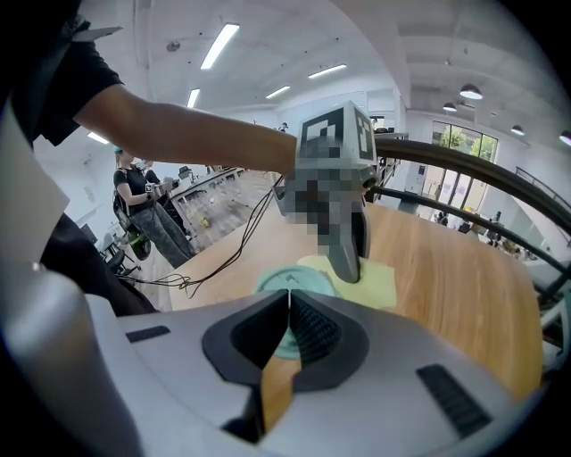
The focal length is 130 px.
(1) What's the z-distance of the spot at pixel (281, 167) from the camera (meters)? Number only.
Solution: 0.172
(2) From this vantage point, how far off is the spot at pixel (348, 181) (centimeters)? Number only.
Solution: 12.8
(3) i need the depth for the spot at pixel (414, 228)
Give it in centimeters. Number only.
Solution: 36.9
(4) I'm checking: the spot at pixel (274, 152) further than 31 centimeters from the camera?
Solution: no
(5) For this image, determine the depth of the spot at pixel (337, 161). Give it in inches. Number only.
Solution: 4.1
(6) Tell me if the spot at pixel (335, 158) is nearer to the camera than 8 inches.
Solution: yes
